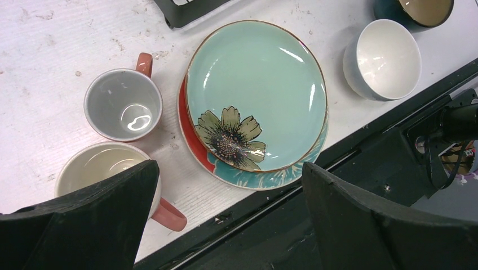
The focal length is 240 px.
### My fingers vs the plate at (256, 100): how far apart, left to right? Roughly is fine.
Right by 0.03m.

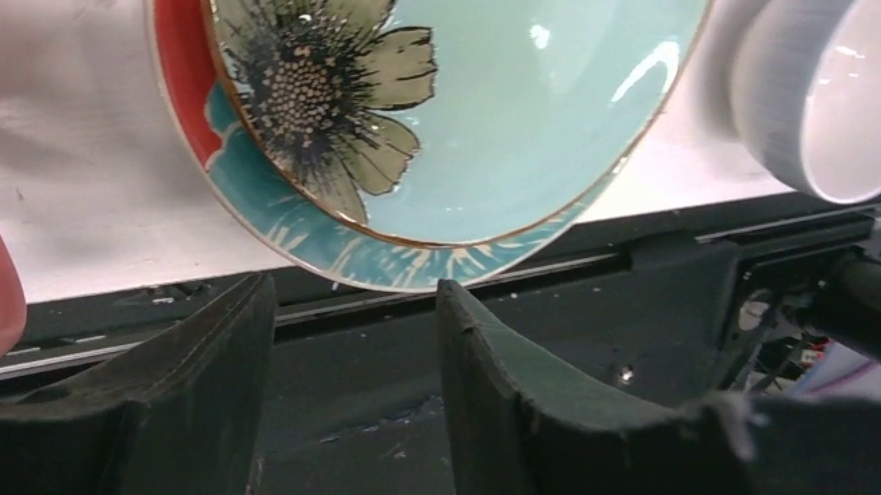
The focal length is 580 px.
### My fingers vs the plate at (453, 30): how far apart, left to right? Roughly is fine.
Right by 0.03m.

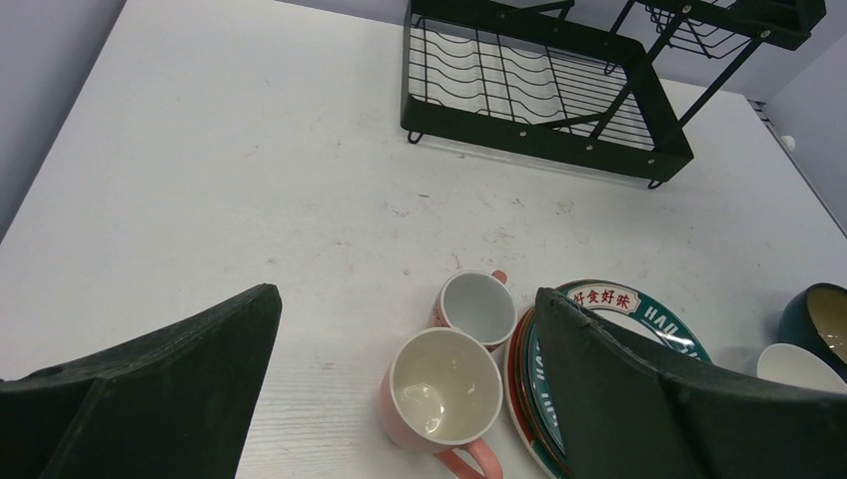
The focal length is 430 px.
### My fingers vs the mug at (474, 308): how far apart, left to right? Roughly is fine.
Right by 0.05m.

